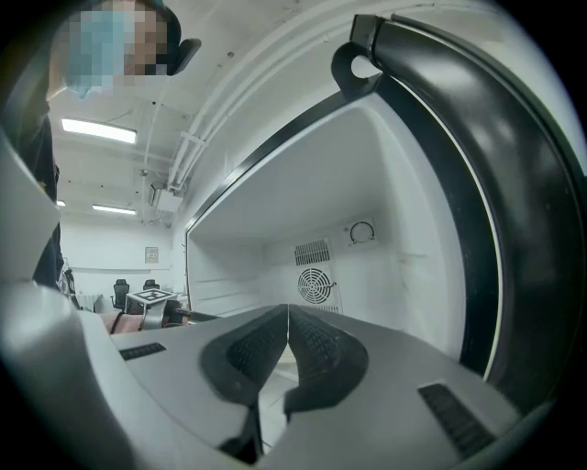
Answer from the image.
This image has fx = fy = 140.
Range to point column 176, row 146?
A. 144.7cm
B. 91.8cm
A
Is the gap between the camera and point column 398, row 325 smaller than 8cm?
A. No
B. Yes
A
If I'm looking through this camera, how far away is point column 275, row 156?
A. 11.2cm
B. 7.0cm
A
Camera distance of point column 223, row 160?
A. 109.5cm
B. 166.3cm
B
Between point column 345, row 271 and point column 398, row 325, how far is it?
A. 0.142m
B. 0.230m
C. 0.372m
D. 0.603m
A
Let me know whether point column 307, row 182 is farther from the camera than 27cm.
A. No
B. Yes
A
